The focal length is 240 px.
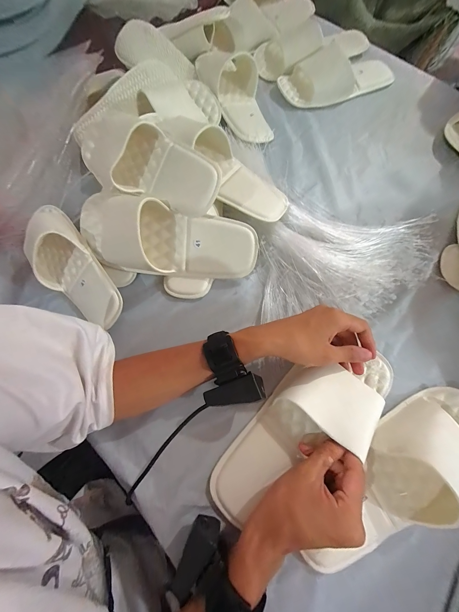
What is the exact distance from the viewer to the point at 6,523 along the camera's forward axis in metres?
0.169

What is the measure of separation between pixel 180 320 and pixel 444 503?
1.329 ft

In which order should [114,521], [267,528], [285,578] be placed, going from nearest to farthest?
[267,528]
[285,578]
[114,521]

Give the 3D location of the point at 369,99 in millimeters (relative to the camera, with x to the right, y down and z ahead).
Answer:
(295, -436, 509)

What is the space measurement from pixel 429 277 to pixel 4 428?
553mm

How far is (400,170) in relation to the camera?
455 millimetres

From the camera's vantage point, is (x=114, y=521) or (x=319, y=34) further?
(x=319, y=34)

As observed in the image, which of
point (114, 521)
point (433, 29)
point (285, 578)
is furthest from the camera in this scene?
point (433, 29)

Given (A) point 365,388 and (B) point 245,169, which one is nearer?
(A) point 365,388

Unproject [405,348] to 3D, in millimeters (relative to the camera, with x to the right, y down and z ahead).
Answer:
(257, 63, 352)

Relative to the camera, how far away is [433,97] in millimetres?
505

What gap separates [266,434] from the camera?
0.310m

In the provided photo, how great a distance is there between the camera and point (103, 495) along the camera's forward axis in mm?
437

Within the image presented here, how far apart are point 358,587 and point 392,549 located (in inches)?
2.25

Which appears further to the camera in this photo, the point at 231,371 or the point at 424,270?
the point at 424,270

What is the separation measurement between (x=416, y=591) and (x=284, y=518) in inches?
7.45

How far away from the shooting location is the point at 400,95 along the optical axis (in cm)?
51.1

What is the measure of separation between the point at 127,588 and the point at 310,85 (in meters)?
0.933

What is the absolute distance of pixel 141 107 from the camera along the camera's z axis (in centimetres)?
40.7

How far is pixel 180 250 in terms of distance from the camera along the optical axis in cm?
36.6

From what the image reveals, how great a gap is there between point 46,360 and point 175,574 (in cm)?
27.7

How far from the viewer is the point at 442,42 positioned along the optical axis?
2.454ft

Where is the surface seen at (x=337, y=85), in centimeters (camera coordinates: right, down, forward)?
(21.8, -44.3, 48.6)
